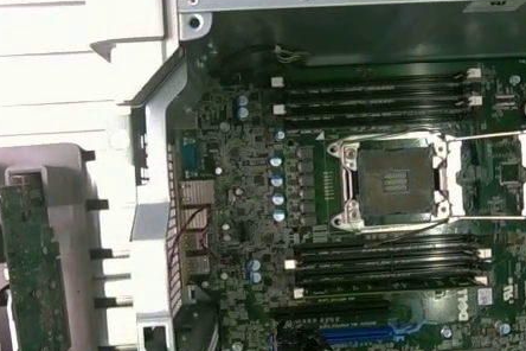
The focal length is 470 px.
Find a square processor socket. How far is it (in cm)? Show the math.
Location: (397, 178)
Edges: (358, 183), (434, 181)
Apparent size = √((434 - 358)² + (183 - 181)²) = 76 px
Physical size ≈ 5.9 cm
Distance = focal length × physical size / apparent size = 470 × 5.9 / 76 = 36.5 cm
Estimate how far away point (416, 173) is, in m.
0.360
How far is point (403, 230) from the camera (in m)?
0.362
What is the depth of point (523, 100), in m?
0.363
